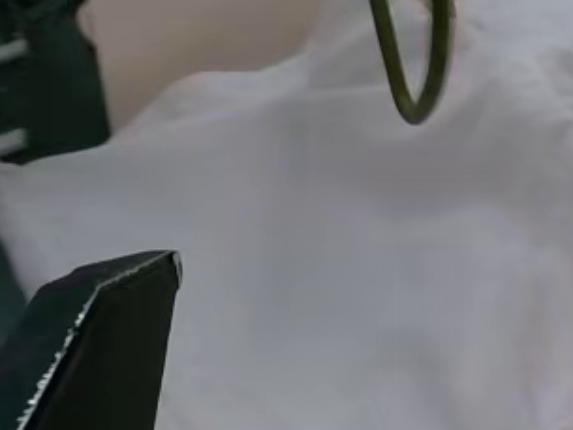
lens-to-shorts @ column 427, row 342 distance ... 26.3 cm
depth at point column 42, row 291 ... 7.7 cm
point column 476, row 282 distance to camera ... 27.2 cm
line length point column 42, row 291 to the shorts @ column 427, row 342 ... 20.4 cm
